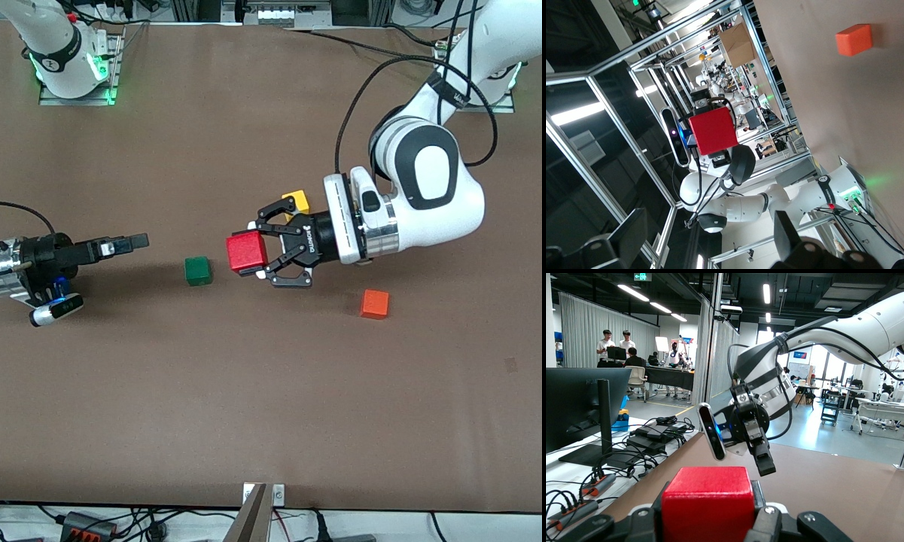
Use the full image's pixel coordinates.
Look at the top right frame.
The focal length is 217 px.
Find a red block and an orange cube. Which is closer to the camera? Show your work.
Red block: pixel (711, 130), depth ~ 29.0 cm
Orange cube: pixel (853, 39), depth ~ 46.1 cm
Depths: 29.0 < 46.1
Closer: red block
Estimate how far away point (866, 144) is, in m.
0.684
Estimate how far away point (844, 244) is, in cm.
164.5
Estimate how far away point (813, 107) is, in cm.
106.3
